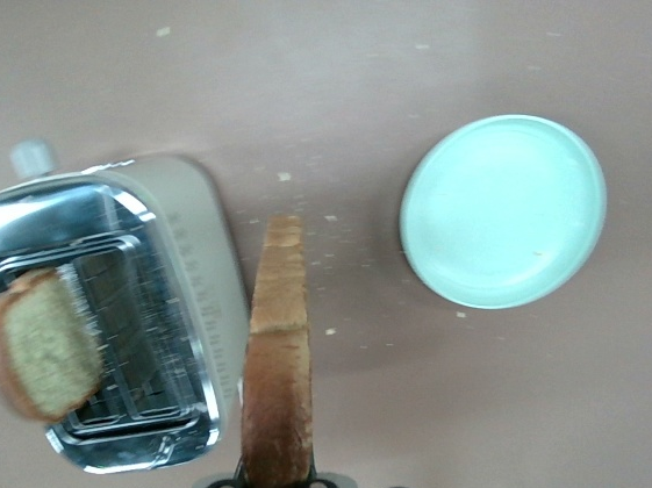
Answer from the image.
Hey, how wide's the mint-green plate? 204 millimetres
